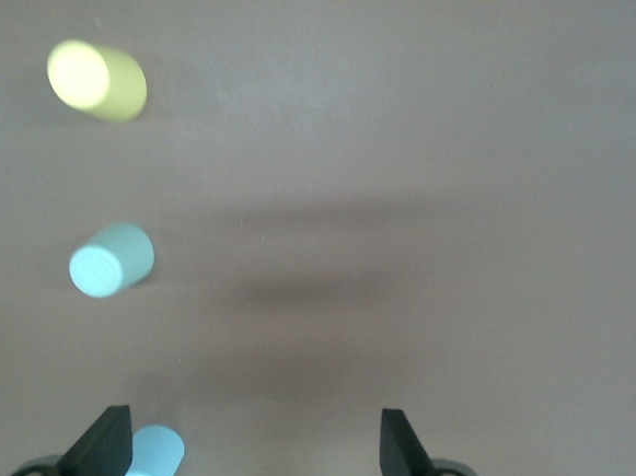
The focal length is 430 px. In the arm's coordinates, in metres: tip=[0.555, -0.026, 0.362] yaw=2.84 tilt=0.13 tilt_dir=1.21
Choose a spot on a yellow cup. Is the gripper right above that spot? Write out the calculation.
Yellow cup: at (100, 81)
Going straight down, the gripper lands at: (278, 240)
Offset right in the picture ≈ -0.162 m
Offset up in the picture ≈ 0.168 m
Picture right, in the arm's axes = (cos(yaw), sin(yaw)) = (cos(2.84), sin(2.84)) = (-0.955, 0.297)
Picture up, in the arm's axes = (-sin(yaw), cos(yaw)) = (-0.297, -0.955)
Move = offset right × picture right + offset up × picture up = -0.162 × (-0.955, 0.297) + 0.168 × (-0.297, -0.955) = (0.105, -0.209) m
Target = tip + move = (0.555, -0.026) + (0.105, -0.209) = (0.660, -0.235) m
Distance to move = √(0.105² + (-0.209)²) = 0.234 m
Lined up (within 0.02 m)? 0.234 ≥ 0.02, so no
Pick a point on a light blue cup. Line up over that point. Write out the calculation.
Light blue cup: at (116, 257)
Going straight down, the gripper lands at: (278, 240)
Offset right in the picture ≈ -0.169 m
Offset up in the picture ≈ -0.002 m
Picture right, in the arm's axes = (cos(yaw), sin(yaw)) = (cos(2.84), sin(2.84)) = (-0.955, 0.297)
Picture up, in the arm's axes = (-sin(yaw), cos(yaw)) = (-0.297, -0.955)
Move = offset right × picture right + offset up × picture up = -0.169 × (-0.955, 0.297) + (-0.002) × (-0.297, -0.955) = (0.162, -0.048) m
Target = tip + move = (0.555, -0.026) + (0.162, -0.048) = (0.717, -0.074) m
Distance to move = √(0.162² + (-0.048)²) = 0.169 m
Lined up before moving (within 0.02 m)? 0.169 ≥ 0.02, so no
